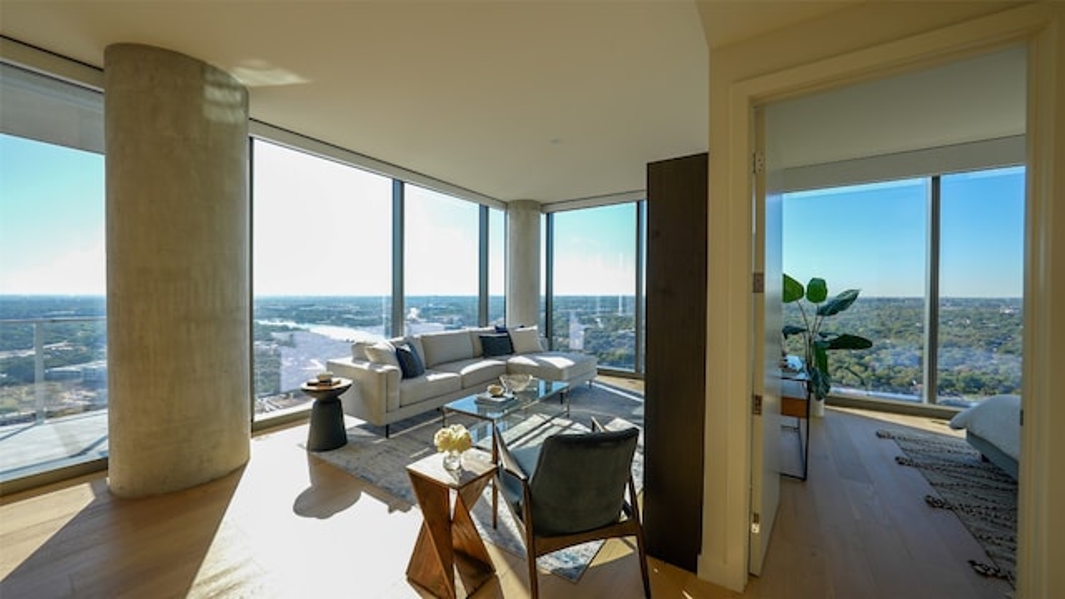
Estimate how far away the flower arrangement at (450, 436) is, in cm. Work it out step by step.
Edge pixels: (433, 438), (472, 438)
Actual size ≈ 18.2 cm
Apparent size = 472 - 433 = 39 px
Focal length ≈ 390 px
Depth = focal length × actual size / apparent size = 390 × 18.2 / 39 = 182.0 cm
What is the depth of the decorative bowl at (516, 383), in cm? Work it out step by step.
Edge pixels: (499, 380), (533, 378)
Actual size ≈ 31.5 cm
Apparent size = √((533 - 499)² + (380 - 378)²) = 34 px
Depth = focal length × actual size / apparent size = 390 × 31.5 / 34 = 361.3 cm
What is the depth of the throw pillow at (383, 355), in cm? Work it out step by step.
Edge pixels: (365, 353), (394, 353)
Actual size ≈ 29.5 cm
Apparent size = 394 - 365 = 29 px
Depth = focal length × actual size / apparent size = 390 × 29.5 / 29 = 396.7 cm
